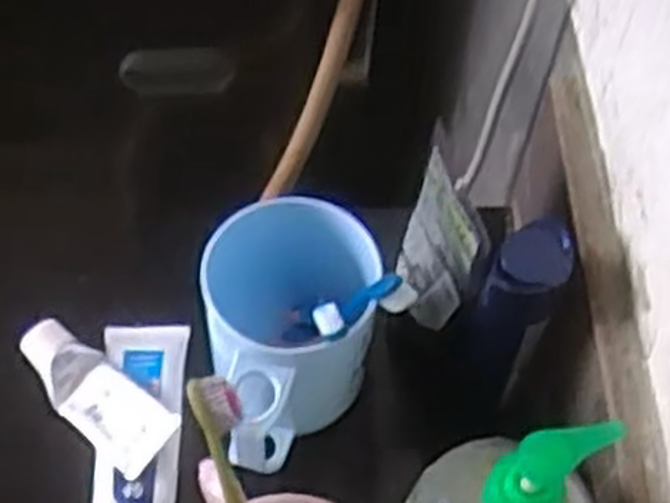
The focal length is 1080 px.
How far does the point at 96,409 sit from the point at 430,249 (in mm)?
193

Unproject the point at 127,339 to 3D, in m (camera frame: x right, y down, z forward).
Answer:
(-0.114, 0.048, 0.583)

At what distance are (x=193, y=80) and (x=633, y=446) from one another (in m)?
0.516

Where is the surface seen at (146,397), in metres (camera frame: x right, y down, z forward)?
(-0.098, 0.076, 0.551)

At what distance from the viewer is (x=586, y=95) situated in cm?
53.7

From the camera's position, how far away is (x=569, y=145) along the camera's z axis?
0.542 m

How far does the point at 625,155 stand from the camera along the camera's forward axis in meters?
0.489

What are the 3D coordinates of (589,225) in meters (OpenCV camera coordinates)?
(0.120, -0.012, 0.516)

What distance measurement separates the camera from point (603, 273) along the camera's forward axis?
49.9 centimetres

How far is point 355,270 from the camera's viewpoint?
1.707 ft

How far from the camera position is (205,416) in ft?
1.360

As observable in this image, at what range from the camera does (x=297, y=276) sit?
53.5cm

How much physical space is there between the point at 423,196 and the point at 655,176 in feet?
0.425

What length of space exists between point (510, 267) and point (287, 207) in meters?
0.113

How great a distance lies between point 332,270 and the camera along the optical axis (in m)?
0.526

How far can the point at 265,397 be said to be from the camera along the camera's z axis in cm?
48.9
